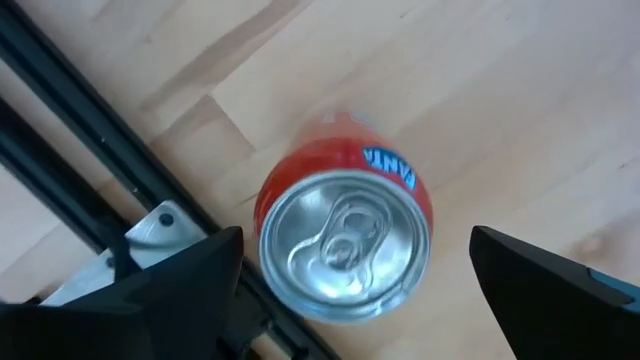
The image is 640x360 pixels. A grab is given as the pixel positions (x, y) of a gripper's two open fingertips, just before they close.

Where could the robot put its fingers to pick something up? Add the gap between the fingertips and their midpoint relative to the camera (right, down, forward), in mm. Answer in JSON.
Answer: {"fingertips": [[243, 212], [450, 201]], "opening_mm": 80, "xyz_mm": [9, 9, 125]}

